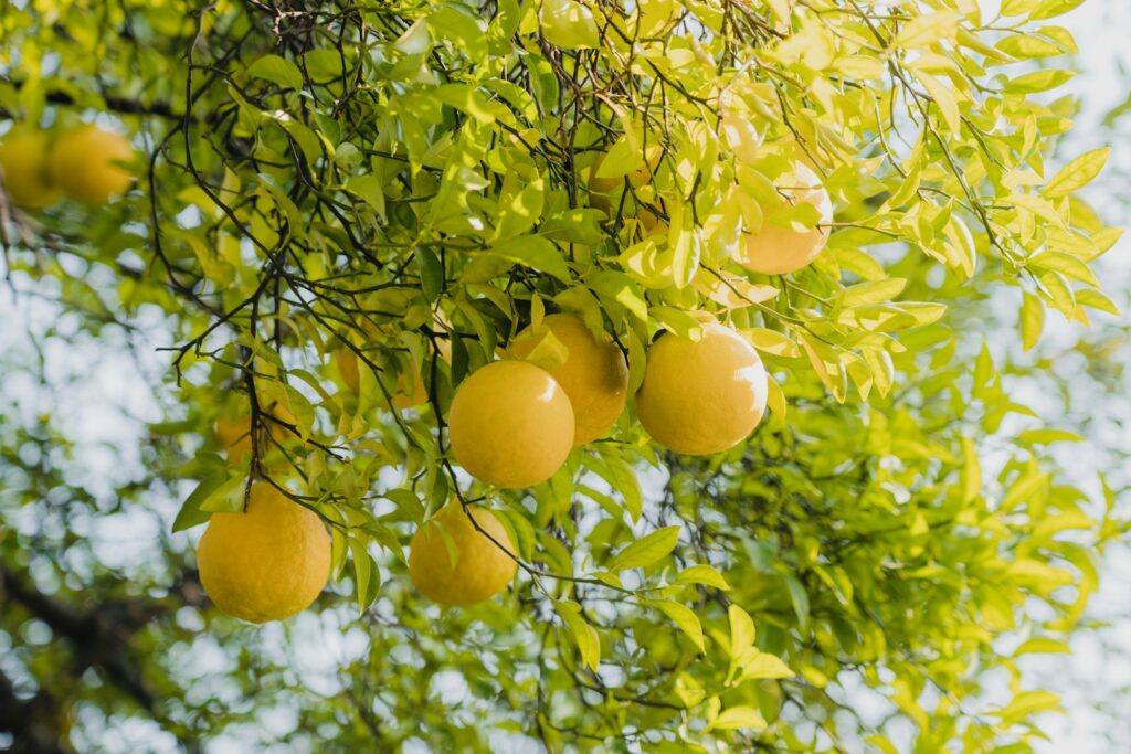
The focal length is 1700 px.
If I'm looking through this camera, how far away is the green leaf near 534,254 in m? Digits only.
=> 1.195
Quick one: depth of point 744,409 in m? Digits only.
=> 1.249
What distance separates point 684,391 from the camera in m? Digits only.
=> 1.237
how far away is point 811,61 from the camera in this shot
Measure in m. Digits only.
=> 1.093
